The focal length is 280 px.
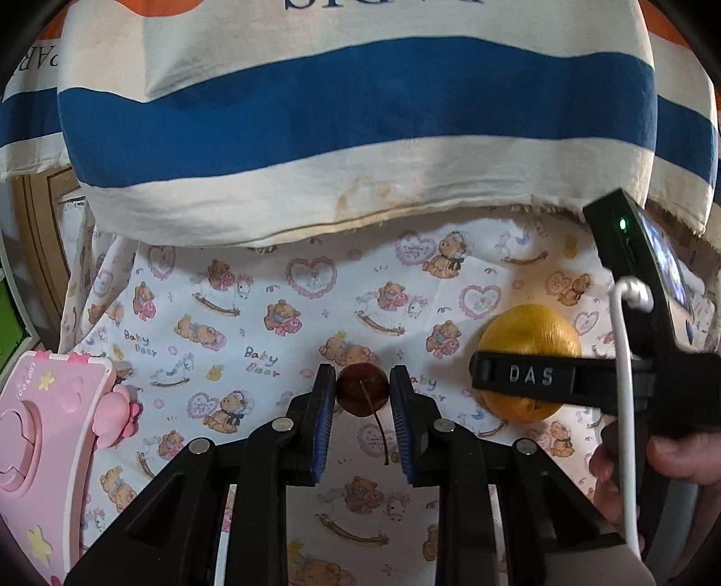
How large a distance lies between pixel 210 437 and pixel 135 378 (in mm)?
110

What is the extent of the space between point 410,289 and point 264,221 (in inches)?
4.70

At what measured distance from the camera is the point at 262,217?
0.122 metres

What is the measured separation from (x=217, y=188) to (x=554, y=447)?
0.290 m

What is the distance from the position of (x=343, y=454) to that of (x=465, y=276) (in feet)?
0.498

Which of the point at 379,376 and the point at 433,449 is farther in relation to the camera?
the point at 379,376

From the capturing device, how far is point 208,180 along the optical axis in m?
0.111

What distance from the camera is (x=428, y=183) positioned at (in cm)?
11.6

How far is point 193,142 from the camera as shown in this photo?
104 millimetres

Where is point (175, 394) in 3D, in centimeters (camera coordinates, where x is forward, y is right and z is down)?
(17.8, -14.7, 7.5)

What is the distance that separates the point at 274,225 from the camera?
0.124 metres

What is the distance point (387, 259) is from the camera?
0.189m

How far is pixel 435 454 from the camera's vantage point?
6.9cm

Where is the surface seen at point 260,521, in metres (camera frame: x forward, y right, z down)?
(0.041, -0.020, 0.046)

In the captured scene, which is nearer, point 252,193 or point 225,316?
point 252,193

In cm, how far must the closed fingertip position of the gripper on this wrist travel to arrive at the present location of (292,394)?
8.6

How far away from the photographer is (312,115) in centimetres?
10.6

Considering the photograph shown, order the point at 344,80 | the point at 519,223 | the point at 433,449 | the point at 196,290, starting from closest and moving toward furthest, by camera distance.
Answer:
the point at 433,449
the point at 344,80
the point at 519,223
the point at 196,290

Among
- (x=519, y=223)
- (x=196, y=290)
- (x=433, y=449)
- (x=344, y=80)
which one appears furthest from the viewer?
(x=196, y=290)

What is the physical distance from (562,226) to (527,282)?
5.6 centimetres

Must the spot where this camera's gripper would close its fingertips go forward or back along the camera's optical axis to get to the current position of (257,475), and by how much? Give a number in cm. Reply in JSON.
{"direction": "back", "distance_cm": 7.6}

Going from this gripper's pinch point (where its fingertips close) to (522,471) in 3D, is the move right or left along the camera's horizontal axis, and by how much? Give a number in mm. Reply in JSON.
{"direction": "right", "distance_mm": 43}

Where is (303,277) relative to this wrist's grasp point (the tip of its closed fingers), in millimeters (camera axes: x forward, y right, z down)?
(65, -39, -51)

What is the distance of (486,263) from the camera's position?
189mm

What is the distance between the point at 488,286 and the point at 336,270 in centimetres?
11.7

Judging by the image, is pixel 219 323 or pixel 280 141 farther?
pixel 219 323

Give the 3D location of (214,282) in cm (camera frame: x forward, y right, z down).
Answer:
(19.4, -11.2, -1.4)
